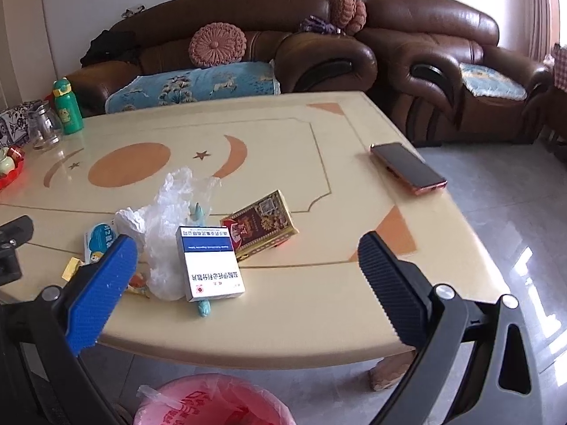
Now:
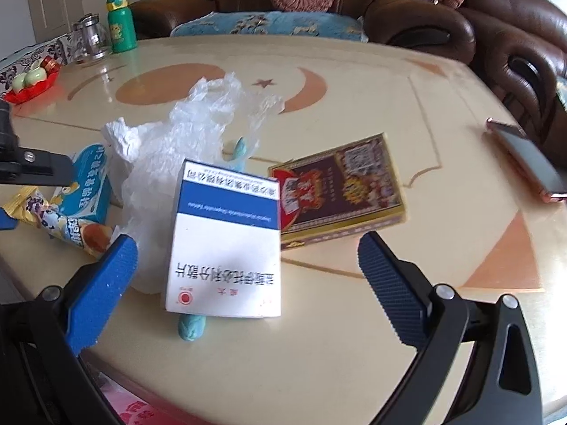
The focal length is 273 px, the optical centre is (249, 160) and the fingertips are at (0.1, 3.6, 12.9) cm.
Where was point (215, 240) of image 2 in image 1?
[205, 261]
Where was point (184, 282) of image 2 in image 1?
[197, 282]
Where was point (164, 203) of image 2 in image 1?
[171, 250]
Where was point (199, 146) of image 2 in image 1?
[180, 216]
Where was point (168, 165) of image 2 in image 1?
[167, 230]
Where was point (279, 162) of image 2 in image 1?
[225, 214]
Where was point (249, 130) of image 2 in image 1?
[204, 201]
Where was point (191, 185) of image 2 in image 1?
[186, 238]
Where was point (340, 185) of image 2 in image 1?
[259, 222]
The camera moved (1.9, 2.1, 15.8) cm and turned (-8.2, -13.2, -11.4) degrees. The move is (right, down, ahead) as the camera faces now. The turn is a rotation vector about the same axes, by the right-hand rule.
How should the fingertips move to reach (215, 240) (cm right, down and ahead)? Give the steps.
Match in image 1: (205, 261)
Lens distortion: too large to triangulate
Depth ~ 13.6 cm
Right of the camera ~ -1.8 cm
Down from the camera ~ 4.2 cm
Offset = (right, down, depth) - fingertips = (-1.8, 4.2, 13.6) - (0.1, 3.6, 12.9) = (-1.9, 0.6, 0.7) cm
If I closed now, would that point be between the fingertips? maybe
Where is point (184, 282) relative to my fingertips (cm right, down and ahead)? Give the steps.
Match in image 1: (197, 282)
Lens distortion: too large to triangulate
Depth ~ 11.8 cm
Right of the camera ~ -3.1 cm
Down from the camera ~ 5.8 cm
Offset = (right, down, depth) - fingertips = (-3.1, 5.8, 11.8) - (0.1, 3.6, 12.9) = (-3.2, 2.2, -1.1) cm
If I closed now, would that point be between the fingertips? no
